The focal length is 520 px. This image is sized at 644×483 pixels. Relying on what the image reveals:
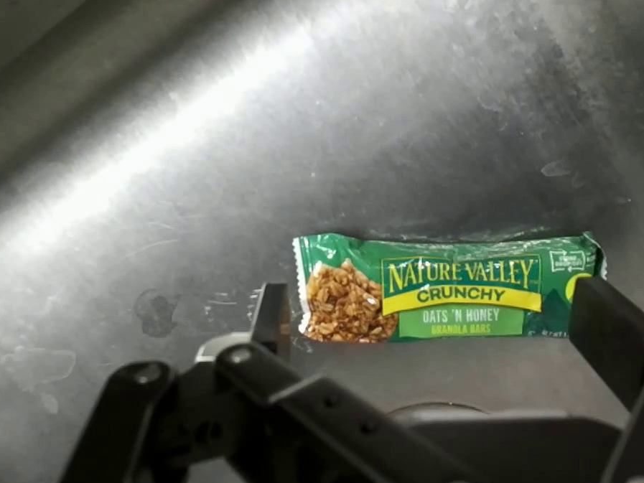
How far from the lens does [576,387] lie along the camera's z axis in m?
0.25

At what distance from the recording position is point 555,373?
252 millimetres

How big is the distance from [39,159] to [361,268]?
0.15m

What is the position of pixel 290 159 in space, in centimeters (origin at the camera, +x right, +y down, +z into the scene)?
(-1.4, -3.7, 23.4)

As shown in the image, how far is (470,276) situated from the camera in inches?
8.58

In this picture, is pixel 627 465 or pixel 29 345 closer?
pixel 627 465

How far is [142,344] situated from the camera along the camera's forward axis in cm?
25.8

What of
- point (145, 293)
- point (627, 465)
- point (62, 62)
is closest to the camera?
point (627, 465)

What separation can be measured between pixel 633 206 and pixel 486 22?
10.3 cm

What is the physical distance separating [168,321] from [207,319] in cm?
1.9

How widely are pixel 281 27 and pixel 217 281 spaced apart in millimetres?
117

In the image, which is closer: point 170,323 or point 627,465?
point 627,465

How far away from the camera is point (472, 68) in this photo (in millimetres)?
221

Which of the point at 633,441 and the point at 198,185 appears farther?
the point at 198,185

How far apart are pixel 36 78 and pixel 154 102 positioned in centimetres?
5.0

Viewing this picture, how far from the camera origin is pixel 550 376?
25.3 centimetres

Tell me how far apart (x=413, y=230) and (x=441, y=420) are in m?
0.15

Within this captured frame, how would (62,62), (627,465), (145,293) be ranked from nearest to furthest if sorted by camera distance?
(627,465) < (62,62) < (145,293)

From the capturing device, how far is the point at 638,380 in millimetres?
124

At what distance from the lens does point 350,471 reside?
3.09 inches

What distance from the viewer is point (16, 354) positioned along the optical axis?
0.26 metres

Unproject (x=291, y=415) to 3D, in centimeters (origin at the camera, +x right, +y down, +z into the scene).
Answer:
(-0.5, 3.0, 9.0)

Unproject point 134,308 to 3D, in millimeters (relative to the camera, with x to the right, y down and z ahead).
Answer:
(-90, 32, 254)
